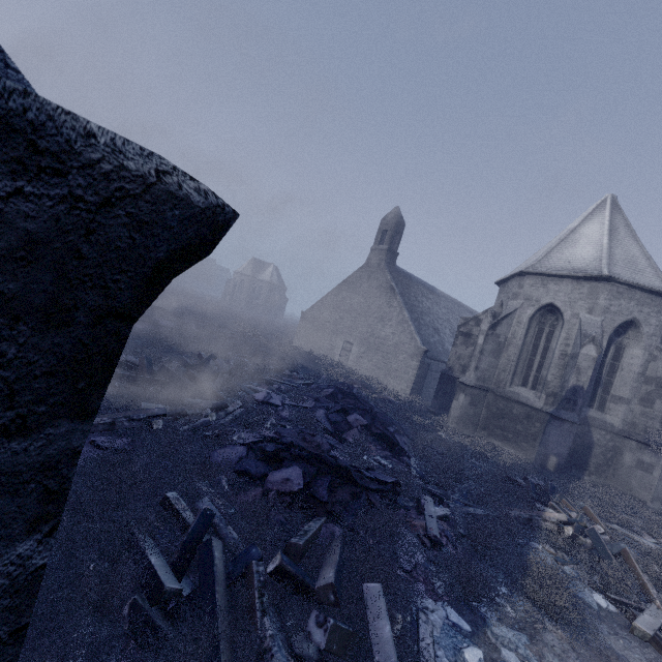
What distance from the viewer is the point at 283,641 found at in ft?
8.87

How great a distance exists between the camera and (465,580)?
4.41m

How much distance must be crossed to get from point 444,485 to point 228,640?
626 cm

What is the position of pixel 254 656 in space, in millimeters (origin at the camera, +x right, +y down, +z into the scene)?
(-596, 2549, 2594)

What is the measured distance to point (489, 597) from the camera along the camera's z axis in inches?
168

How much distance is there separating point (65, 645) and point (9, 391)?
286 cm

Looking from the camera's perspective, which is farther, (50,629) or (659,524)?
(659,524)

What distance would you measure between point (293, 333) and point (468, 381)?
114ft

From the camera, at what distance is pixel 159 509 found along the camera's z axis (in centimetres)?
391

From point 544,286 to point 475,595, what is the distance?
12.4 meters

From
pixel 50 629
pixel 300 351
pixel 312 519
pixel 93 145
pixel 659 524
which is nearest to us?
pixel 93 145

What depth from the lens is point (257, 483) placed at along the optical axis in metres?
5.09

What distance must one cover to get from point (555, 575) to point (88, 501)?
657 centimetres

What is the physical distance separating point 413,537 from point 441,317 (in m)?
23.7

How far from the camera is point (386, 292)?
23.9 m

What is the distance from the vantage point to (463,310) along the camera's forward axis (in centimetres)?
3384

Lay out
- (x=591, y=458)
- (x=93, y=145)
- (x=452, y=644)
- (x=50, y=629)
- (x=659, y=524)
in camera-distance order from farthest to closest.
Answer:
(x=591, y=458) → (x=659, y=524) → (x=452, y=644) → (x=50, y=629) → (x=93, y=145)

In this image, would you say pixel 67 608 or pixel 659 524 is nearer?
pixel 67 608

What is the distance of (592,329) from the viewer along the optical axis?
1174 centimetres

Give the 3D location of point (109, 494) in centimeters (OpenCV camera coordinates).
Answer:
(-264, 195, 394)

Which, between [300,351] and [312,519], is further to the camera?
[300,351]

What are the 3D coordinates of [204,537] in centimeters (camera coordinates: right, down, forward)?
(-143, 232, 372)

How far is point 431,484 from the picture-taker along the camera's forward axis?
7.64m
